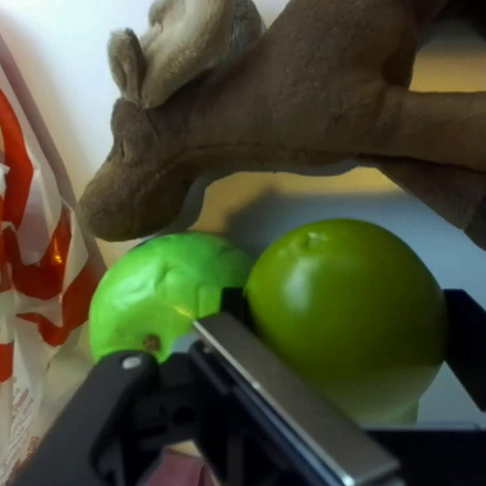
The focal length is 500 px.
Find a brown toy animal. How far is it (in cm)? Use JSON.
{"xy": [308, 103], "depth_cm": 16.8}
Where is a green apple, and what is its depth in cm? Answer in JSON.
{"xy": [341, 291], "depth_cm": 13.4}
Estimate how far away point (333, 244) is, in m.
0.141
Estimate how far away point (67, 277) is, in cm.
23.1
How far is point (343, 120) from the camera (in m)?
0.167
